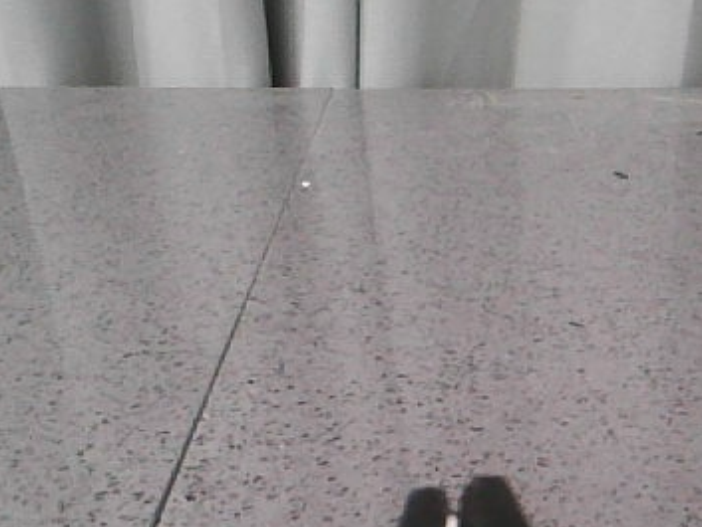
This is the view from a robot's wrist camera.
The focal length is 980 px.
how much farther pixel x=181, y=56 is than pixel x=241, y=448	41 centimetres
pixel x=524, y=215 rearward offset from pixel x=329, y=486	18 centimetres
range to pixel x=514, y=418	29 centimetres
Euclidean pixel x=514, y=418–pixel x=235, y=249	17 centimetres
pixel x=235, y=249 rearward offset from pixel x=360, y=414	13 centimetres
